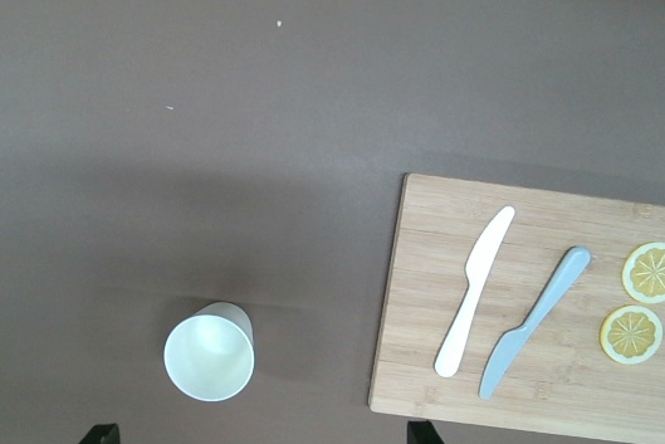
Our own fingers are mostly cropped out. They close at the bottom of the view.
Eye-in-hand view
What is the projected distance from the fingertips to the wooden cutting board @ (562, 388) along the approach direction? A rough figure will do. Use a full sentence.
Answer:
The remaining forward travel before the fingers are even with the wooden cutting board is 303mm.
How far do I need to slide sideways to line up with the wooden cutting board? A rough figure will do. Use a full sentence.
Answer:
Compared with the fingertips, the wooden cutting board sits off to the side by 279mm to the right.
